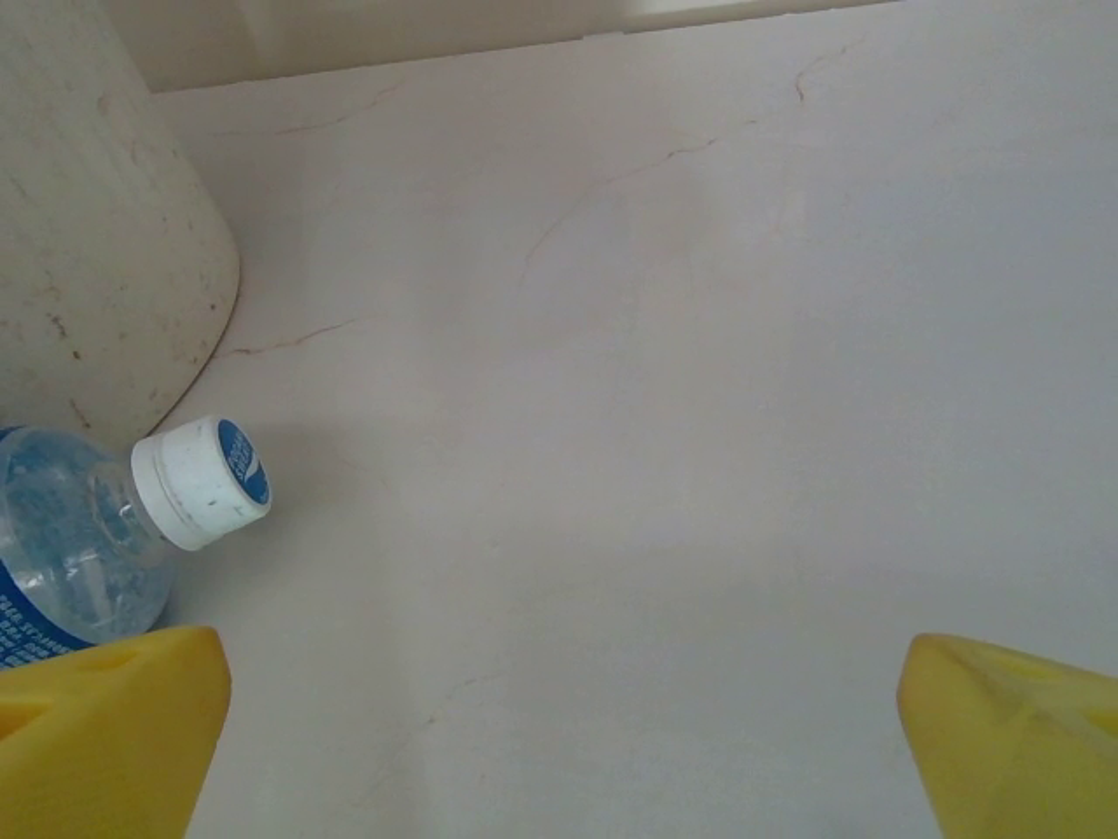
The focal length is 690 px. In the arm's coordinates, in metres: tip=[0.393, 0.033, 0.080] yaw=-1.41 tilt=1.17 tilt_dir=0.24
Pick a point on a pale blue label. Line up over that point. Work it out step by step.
Pale blue label: at (241, 458)
Spot straight below the gripper: (620, 779)
Gap right in the picture ≈ -0.090 m
Gap up in the picture ≈ 0.069 m
Picture right, in the arm's axes = (cos(yaw), sin(yaw)) = (cos(-1.41), sin(-1.41)) = (0.160, -0.987)
Picture up, in the arm's axes = (-sin(yaw), cos(yaw)) = (0.987, 0.160)
Move = gap right · picture right + gap up · picture up = -0.090 · (0.160, -0.987) + 0.069 · (0.987, 0.160) = (0.054, 0.100) m
Target = tip + move = (0.393, 0.033) + (0.054, 0.100) = (0.447, 0.133) m
Distance to move = √(0.054² + 0.100²) = 0.114 m
Already lined up (within 0.02 m)? 0.114 ≥ 0.02, so no
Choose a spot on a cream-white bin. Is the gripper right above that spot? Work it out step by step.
Cream-white bin: at (117, 252)
Spot straight below the gripper: (620, 779)
Gap right in the picture ≈ -0.144 m
Gap up in the picture ≈ 0.139 m
Picture right, in the arm's axes = (cos(yaw), sin(yaw)) = (cos(-1.41), sin(-1.41)) = (0.160, -0.987)
Picture up, in the arm's axes = (-sin(yaw), cos(yaw)) = (0.987, 0.160)
Move = gap right · picture right + gap up · picture up = -0.144 · (0.160, -0.987) + 0.139 · (0.987, 0.160) = (0.114, 0.164) m
Target = tip + move = (0.393, 0.033) + (0.114, 0.164) = (0.507, 0.197) m
Distance to move = √(0.114² + 0.164²) = 0.200 m
Lined up (within 0.02 m)? 0.200 ≥ 0.02, so no
